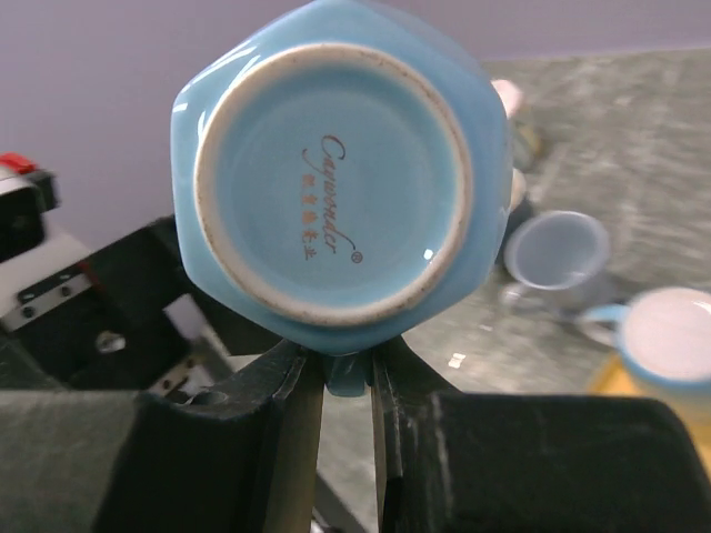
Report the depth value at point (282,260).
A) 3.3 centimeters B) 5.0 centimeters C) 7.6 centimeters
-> C
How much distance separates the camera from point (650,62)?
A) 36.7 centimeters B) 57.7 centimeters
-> B
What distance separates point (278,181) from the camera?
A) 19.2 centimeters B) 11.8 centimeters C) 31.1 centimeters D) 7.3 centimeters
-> D
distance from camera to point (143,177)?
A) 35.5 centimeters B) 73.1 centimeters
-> B
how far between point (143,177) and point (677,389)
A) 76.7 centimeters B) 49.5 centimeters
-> A
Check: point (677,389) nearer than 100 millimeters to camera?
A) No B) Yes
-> A
